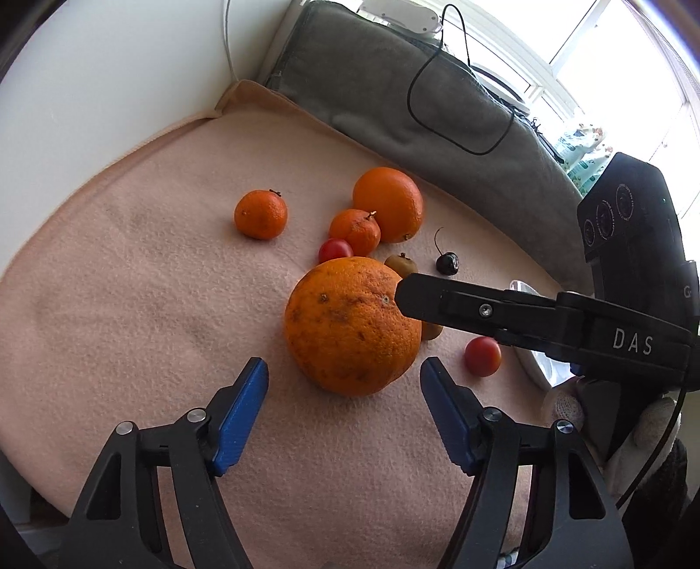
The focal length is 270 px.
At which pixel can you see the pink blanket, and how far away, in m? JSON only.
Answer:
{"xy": [131, 285], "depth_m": 0.115}

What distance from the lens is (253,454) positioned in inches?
3.95

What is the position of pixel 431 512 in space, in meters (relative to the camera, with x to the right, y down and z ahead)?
(0.050, 0.129, 0.111)

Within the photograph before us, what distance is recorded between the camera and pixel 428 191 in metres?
0.37

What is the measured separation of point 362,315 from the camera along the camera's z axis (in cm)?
11.6

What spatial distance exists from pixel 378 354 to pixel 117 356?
126 mm

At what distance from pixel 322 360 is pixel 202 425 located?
0.193 ft

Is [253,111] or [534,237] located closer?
[253,111]

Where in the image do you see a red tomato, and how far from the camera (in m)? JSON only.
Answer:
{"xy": [481, 356], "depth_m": 0.187}

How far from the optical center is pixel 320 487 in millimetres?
103

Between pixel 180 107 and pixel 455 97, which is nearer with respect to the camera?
pixel 180 107

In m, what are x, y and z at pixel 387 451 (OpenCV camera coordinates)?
(0.023, 0.088, 0.129)

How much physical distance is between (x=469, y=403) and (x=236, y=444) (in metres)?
0.08

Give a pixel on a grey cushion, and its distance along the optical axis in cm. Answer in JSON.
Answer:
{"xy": [416, 101], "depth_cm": 28.8}

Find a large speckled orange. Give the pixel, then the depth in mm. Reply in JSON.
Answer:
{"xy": [352, 326], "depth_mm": 113}

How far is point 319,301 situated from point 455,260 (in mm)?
194

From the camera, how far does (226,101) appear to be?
0.851ft

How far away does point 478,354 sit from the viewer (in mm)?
189

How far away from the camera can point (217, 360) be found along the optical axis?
120mm

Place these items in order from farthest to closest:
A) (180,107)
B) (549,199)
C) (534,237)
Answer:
(534,237) → (549,199) → (180,107)

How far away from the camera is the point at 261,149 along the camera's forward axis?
25.3 centimetres
